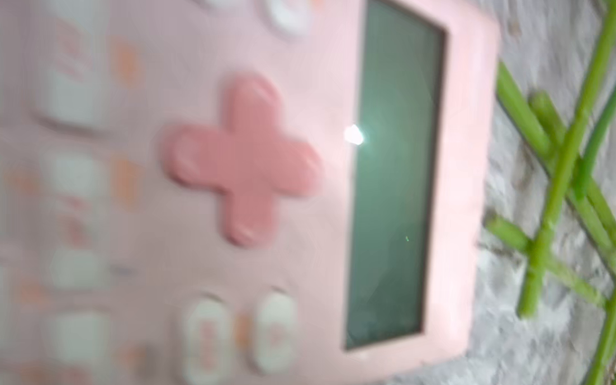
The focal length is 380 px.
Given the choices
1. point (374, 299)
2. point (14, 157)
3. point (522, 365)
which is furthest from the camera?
point (522, 365)

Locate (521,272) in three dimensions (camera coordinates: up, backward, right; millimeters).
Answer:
(-26, -121, 76)

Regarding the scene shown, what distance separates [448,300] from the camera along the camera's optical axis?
0.278 feet

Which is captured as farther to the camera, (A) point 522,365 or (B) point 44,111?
(A) point 522,365

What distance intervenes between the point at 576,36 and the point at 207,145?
0.465ft

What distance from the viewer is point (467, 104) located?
0.086 meters

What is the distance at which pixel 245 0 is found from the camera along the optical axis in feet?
0.200

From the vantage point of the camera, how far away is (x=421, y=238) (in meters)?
0.080

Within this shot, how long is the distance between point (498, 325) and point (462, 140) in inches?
2.68

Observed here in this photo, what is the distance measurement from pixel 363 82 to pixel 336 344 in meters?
0.046

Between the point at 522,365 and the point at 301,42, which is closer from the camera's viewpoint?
the point at 301,42

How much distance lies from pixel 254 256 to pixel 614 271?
0.634ft

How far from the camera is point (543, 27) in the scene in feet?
0.395

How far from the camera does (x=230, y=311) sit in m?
0.060

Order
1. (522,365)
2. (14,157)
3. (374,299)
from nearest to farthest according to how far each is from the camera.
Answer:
(14,157) < (374,299) < (522,365)

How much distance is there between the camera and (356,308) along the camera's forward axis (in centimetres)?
7.2

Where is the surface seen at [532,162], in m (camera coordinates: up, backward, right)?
(0.010, -0.121, 0.077)

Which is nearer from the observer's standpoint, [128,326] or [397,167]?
[128,326]

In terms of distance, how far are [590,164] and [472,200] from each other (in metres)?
0.077

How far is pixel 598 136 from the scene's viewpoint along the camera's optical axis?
134 millimetres

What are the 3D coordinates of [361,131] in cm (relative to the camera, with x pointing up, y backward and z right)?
(1.0, -7.2, 1.0)

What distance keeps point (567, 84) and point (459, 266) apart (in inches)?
3.54

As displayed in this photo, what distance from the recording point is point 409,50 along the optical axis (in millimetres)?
77
